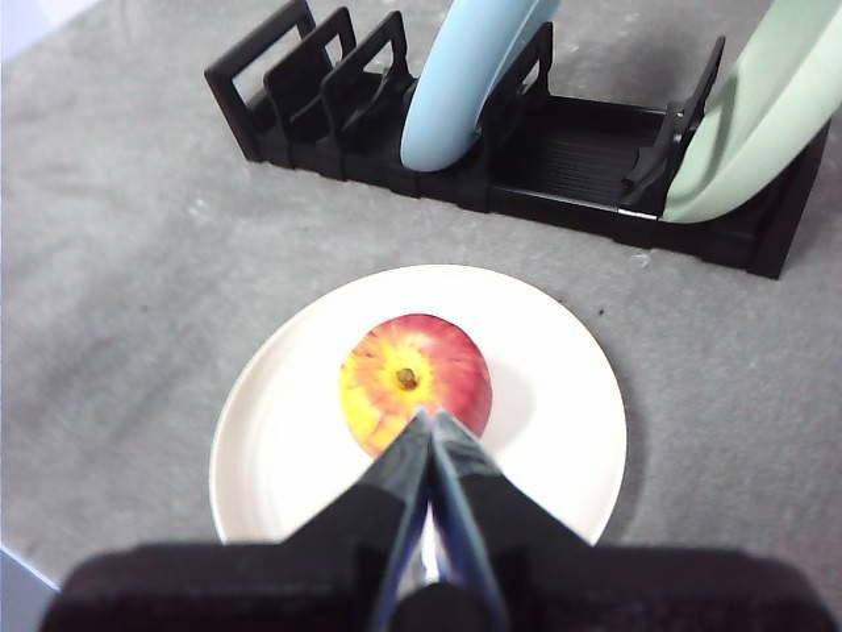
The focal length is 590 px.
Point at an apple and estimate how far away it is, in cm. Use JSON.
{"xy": [416, 361], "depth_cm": 26.3}
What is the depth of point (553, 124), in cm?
44.4
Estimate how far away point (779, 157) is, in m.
0.247
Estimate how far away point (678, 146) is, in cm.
31.3
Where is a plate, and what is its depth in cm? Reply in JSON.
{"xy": [284, 453], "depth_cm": 31.1}
